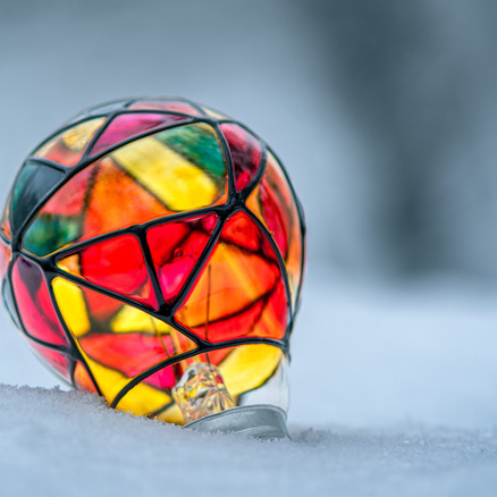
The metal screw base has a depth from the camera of 222mm.
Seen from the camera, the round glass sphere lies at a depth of 215mm.
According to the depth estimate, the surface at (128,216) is 215mm from the camera.
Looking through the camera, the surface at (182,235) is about 215mm away.
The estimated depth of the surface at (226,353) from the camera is 223mm.
